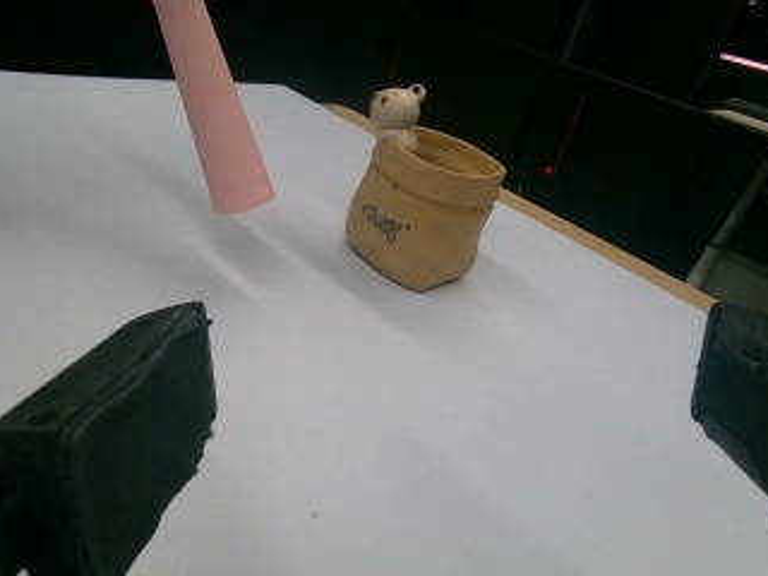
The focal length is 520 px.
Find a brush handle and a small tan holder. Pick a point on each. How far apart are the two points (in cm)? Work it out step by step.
Brush handle: at (238, 183), depth ~ 24.0 cm
Small tan holder: at (426, 195), depth ~ 28.1 cm
Difference in the image plane ~ 8.7 cm
Depth difference = 28.1 - 24.0 = 4.1 cm
Straight-line distance = sqrt(difference in the image plane**2 + depth difference**2) = sqrt(8.7**2 + 4.1**2) = 9.6 cm
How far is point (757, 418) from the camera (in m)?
0.075
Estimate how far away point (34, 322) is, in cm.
21.4
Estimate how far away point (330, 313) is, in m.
0.273
